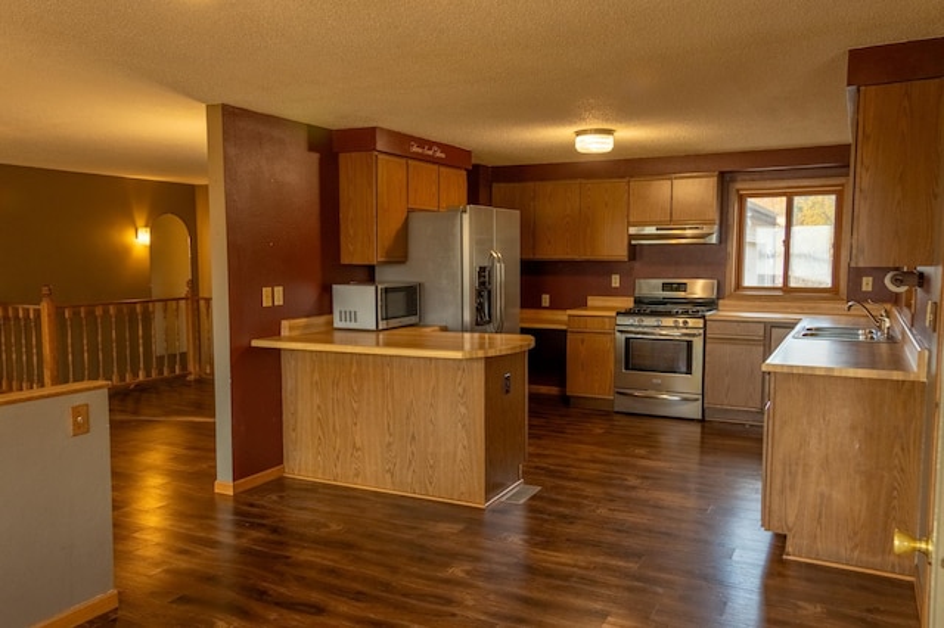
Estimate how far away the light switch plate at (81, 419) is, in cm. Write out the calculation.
Edges: (80, 404), (81, 435)
Real size ≈ 11.4 cm
Size in the image = √((81 − 80)² + (435 − 404)²) = 31 px
Focal length ≈ 740 px
Distance from the camera = focal length × real size / size in the image = 740 × 11.4 / 31 = 272.1 cm
